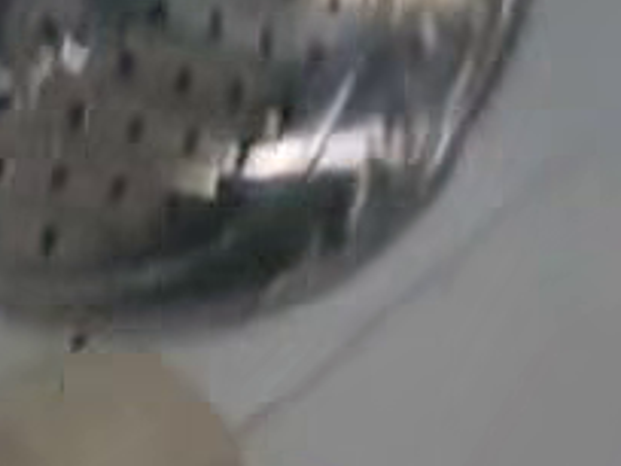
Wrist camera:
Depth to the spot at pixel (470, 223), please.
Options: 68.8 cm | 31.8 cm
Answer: 68.8 cm
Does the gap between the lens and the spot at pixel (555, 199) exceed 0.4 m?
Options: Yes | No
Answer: Yes
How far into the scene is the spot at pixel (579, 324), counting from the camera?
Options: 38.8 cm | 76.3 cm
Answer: 76.3 cm
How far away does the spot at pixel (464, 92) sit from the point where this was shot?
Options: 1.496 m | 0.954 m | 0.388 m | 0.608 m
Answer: 0.388 m
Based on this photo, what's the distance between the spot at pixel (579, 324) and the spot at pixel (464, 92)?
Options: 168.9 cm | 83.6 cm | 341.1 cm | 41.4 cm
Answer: 41.4 cm
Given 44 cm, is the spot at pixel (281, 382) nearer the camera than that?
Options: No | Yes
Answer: No
